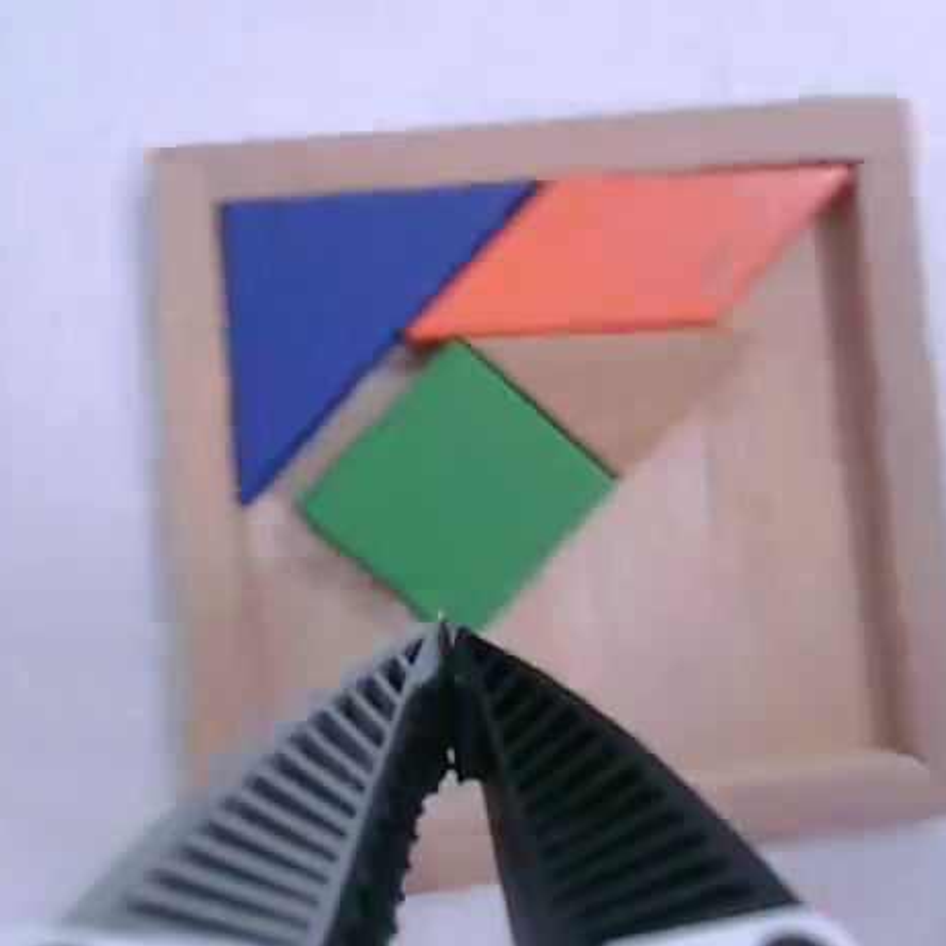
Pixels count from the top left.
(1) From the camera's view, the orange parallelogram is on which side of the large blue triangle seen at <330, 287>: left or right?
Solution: Right
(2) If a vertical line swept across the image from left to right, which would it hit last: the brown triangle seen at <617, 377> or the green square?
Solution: The brown triangle
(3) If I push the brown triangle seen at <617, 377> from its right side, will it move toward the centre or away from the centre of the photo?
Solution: Toward the centre
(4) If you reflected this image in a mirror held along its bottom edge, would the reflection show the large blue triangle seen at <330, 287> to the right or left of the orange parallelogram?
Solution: Left
